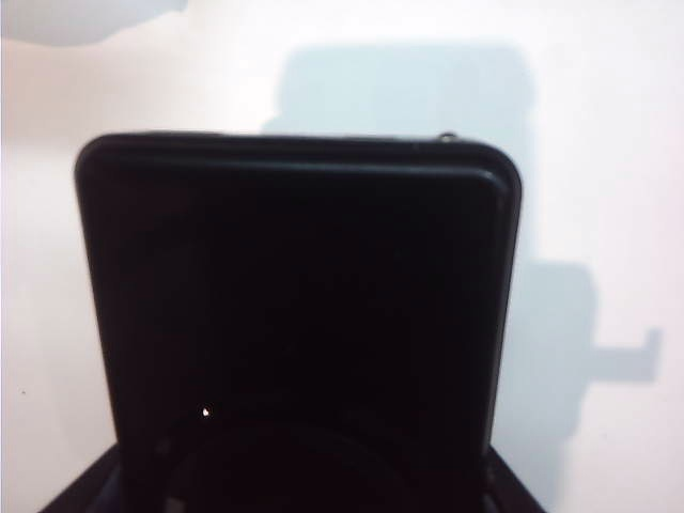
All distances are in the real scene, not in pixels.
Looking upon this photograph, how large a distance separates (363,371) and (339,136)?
0.358ft

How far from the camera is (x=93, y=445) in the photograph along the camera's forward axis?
0.622ft

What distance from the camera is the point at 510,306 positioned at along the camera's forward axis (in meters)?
0.171

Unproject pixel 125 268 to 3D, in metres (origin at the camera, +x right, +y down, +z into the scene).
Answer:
(-0.035, 0.002, 0.077)

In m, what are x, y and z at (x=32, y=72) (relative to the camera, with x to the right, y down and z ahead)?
(-0.112, -0.065, 0.173)

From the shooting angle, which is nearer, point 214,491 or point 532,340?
point 214,491

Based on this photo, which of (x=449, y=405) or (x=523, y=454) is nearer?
(x=449, y=405)

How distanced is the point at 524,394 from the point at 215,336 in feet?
0.438

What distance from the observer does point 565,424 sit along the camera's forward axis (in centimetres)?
17.5

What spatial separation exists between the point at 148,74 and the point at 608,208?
16.4 centimetres

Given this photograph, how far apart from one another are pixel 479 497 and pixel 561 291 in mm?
104

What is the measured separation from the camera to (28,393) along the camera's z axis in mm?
189

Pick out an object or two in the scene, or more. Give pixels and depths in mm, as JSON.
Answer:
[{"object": "power bank", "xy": [299, 299], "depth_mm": 75}]

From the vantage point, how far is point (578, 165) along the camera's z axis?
16.3cm

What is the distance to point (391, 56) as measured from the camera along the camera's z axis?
0.163 m

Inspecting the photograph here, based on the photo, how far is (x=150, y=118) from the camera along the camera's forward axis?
172 mm

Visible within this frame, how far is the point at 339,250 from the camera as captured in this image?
0.072 metres

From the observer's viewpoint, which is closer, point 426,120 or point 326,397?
point 326,397
